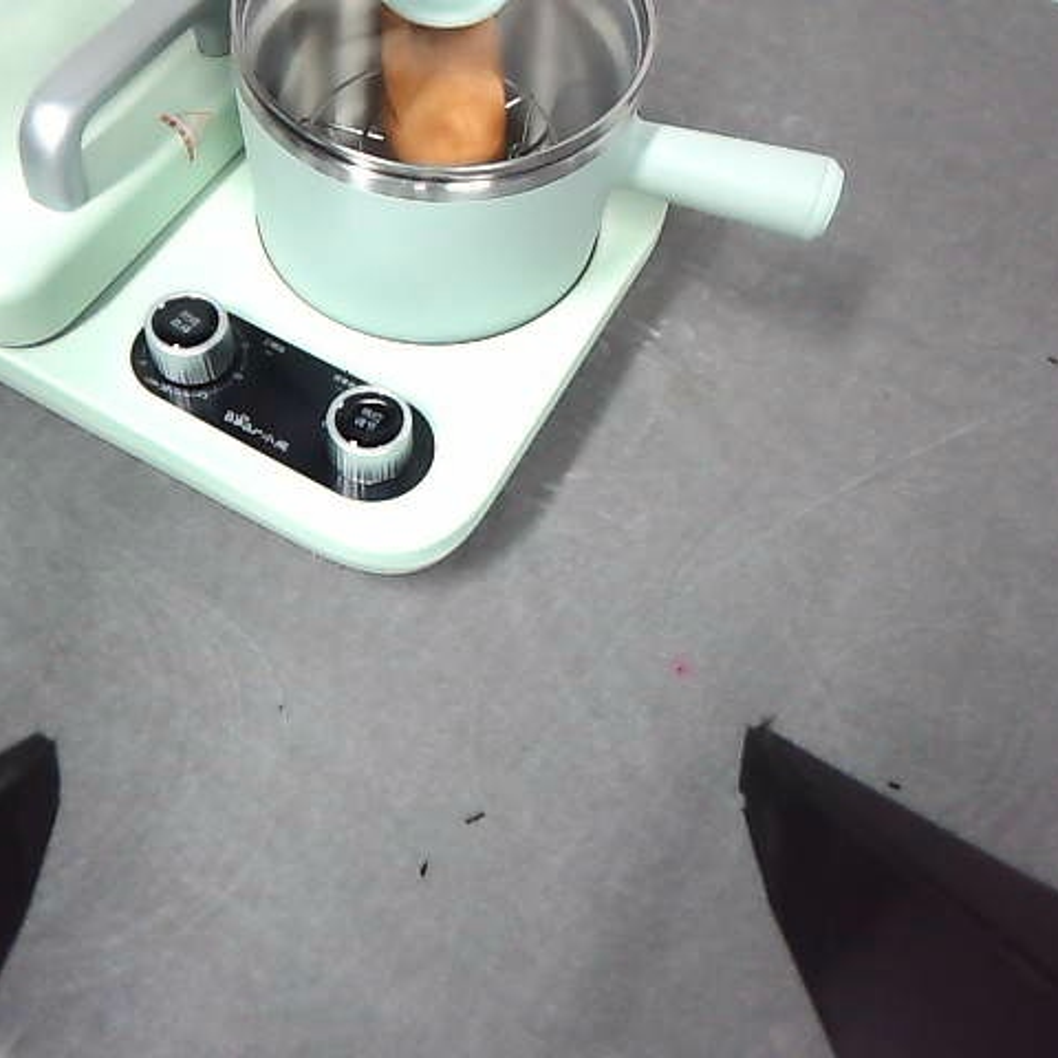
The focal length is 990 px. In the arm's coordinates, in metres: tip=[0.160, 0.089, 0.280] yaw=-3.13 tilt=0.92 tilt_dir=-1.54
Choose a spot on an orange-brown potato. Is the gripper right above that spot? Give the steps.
Orange-brown potato: pixel (444, 100)
Where the gripper would land: (416, 1009)
Gap right in the picture ≈ 0.013 m
Gap up in the picture ≈ 0.296 m
Picture right, in the arm's axes = (cos(yaw), sin(yaw)) = (cos(-3.13), sin(-3.13)) = (-1.000, -0.012)
Picture up, in the arm's axes = (-sin(yaw), cos(yaw)) = (0.012, -1.000)
Move = gap right × picture right + gap up × picture up = 0.013 × (-1.000, -0.012) + 0.296 × (0.012, -1.000) = (-0.009, -0.296) m
Target = tip + move = (0.160, 0.089) + (-0.009, -0.296) = (0.151, -0.207) m
Length of the move = √((-0.009)² + (-0.296)²) = 0.296 m
Lined up (within 0.02 m)? 0.296 ≥ 0.02, so no
